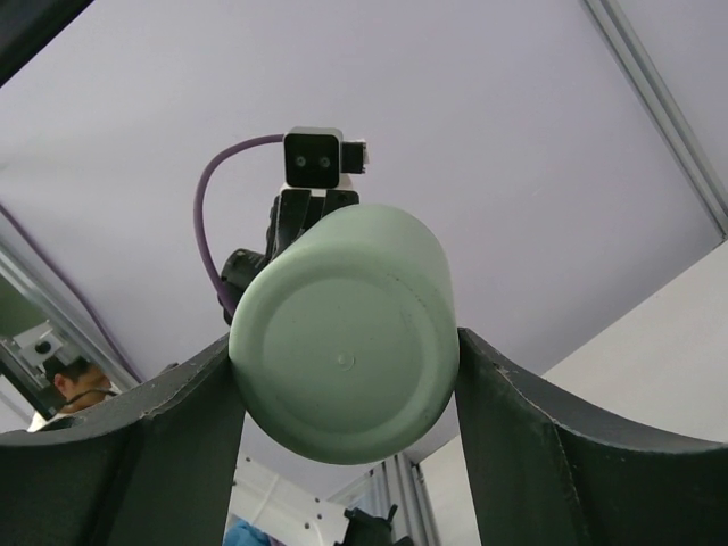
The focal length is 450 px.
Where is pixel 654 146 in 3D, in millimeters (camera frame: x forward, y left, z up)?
(742, -490, 220)

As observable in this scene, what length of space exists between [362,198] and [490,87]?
0.273 m

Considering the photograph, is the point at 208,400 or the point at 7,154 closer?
the point at 208,400

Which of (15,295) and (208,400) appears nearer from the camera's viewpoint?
(208,400)

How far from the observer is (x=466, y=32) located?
69.1cm

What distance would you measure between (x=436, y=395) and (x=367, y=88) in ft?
2.231

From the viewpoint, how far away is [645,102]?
72.0 cm

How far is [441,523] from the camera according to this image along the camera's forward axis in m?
0.656

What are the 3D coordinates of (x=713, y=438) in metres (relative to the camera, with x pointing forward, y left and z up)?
(0.491, -0.390, -0.180)

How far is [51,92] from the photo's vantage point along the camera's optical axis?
69.2 cm

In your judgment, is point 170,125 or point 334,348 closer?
point 334,348

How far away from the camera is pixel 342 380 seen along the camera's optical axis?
0.113 metres

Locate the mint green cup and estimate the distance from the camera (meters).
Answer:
[341,353], 0.112 meters

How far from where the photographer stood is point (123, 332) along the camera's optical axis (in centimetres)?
79.0

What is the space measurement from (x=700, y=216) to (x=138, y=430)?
3.122 feet

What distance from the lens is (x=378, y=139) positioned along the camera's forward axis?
2.385 feet

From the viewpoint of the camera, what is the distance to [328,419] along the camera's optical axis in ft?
0.384

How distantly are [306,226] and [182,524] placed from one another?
0.698 ft
